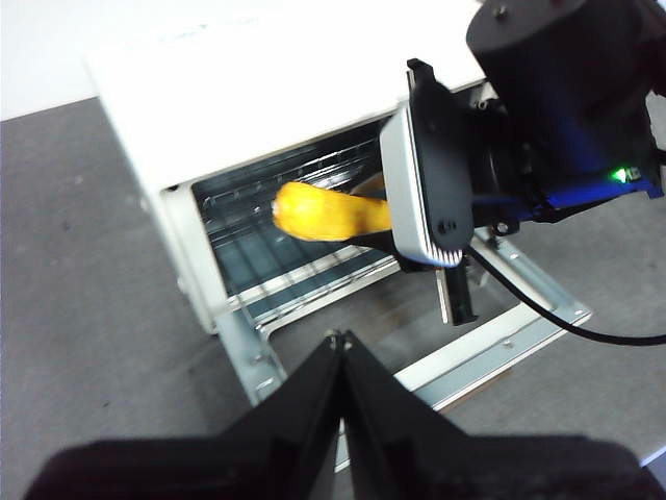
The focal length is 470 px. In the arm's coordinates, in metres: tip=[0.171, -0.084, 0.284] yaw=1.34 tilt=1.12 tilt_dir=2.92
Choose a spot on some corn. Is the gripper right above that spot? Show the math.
Corn: at (328, 214)
Where the gripper would land: below the image
Offset right in the image ≈ -0.010 m
Offset up in the image ≈ 0.143 m
Image right, in the arm's axes = (cos(yaw), sin(yaw)) = (cos(1.34), sin(1.34)) = (0.229, 0.973)
Image up, in the arm's axes = (-sin(yaw), cos(yaw)) = (-0.973, 0.229)
Move = offset right * image right + offset up * image up = -0.010 * (0.229, 0.973) + 0.143 * (-0.973, 0.229) = (-0.141, 0.023) m
Goal = tip + move = (0.171, -0.084) + (-0.141, 0.023) = (0.030, -0.061) m
Length of the move = sqrt((-0.141)^2 + 0.023^2) = 0.143 m
Lined up (within 0.02 m)? 0.143 >= 0.02, so no
